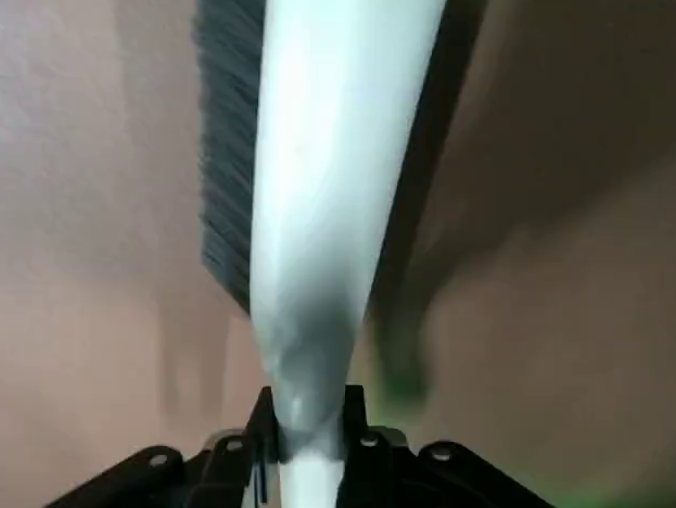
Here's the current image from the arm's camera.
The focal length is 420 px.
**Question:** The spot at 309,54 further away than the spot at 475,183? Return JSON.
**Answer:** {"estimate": false}

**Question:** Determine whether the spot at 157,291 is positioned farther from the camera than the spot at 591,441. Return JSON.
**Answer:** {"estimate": false}

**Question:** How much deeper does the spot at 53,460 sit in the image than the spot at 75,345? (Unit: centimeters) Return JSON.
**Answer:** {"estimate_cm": 4.8}

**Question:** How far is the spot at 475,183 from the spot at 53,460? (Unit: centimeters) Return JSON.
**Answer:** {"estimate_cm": 26.4}

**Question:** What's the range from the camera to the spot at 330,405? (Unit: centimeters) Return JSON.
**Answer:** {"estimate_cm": 12.5}

